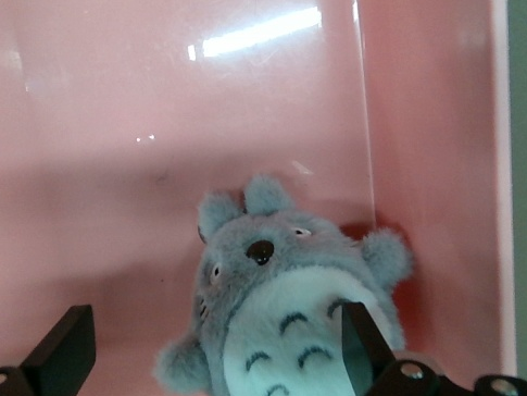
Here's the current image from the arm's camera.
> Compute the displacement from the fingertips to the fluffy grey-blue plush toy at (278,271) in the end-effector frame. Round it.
0.02 metres to the right, 0.02 metres up, 0.00 metres back.
